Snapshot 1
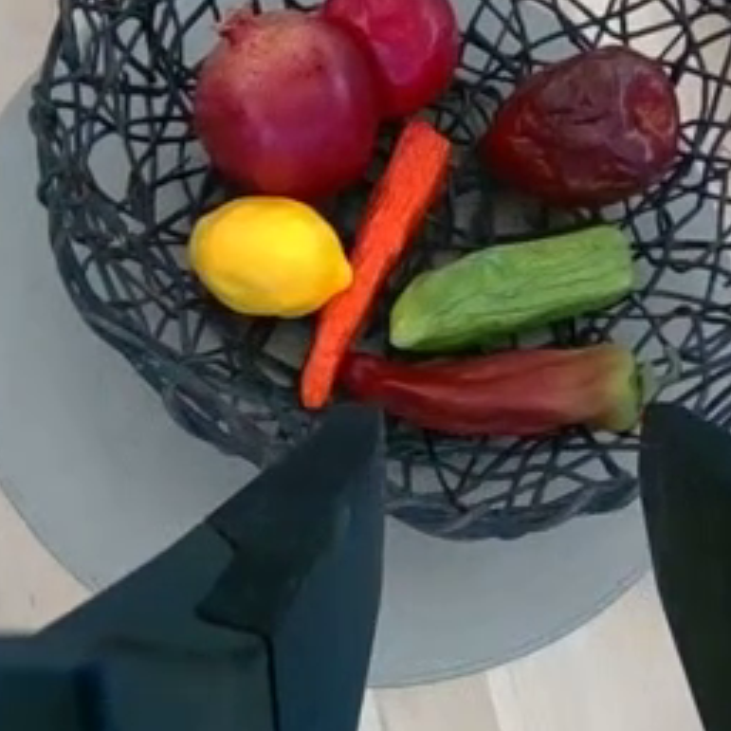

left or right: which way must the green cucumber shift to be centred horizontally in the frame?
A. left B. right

A. left

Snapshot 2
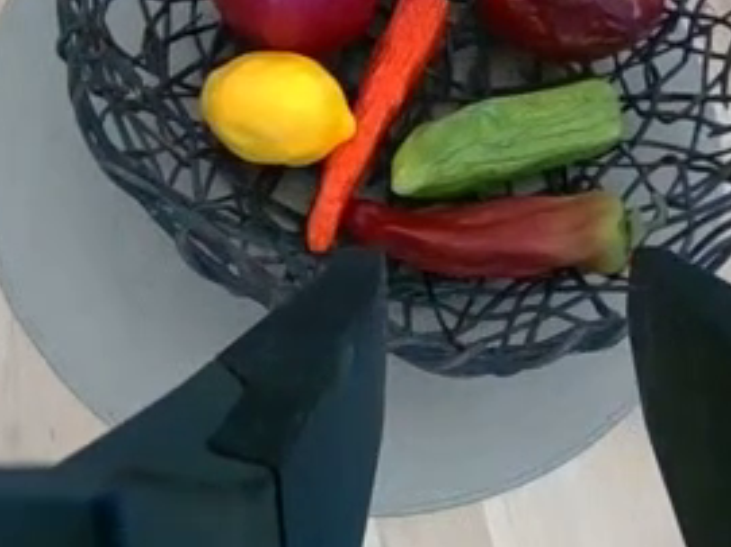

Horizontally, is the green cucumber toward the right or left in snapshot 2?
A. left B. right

B. right

